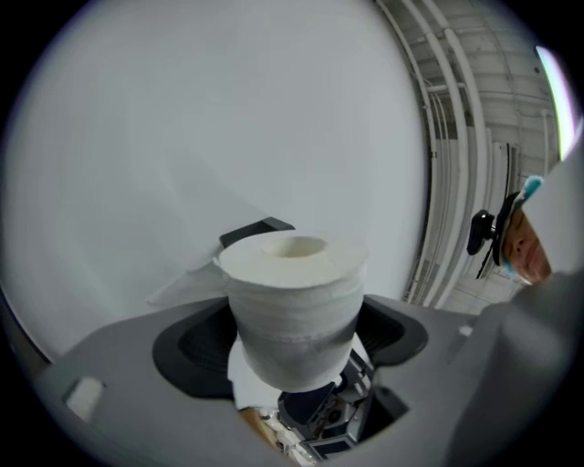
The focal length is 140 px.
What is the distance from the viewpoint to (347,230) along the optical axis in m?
0.370

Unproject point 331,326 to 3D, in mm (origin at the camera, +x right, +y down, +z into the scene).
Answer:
(20, 48, 62)

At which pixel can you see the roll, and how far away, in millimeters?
(293,300), 54 millimeters

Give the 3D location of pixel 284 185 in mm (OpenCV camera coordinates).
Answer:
(-16, -85, 243)

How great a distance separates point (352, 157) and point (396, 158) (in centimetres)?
33.2

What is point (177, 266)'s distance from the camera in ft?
0.589

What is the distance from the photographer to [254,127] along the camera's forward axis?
18.8cm

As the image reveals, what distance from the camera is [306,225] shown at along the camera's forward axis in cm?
29.2

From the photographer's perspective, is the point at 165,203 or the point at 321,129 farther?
the point at 321,129

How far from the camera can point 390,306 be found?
0.061 metres

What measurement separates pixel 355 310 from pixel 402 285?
1.556 m

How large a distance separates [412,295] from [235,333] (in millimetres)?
2057

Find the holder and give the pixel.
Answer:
(258,230)

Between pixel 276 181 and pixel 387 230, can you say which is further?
pixel 387 230

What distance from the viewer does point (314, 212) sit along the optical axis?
295mm

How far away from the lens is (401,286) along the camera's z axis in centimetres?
110.7

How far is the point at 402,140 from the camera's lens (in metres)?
0.473

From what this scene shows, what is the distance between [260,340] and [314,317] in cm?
3.5
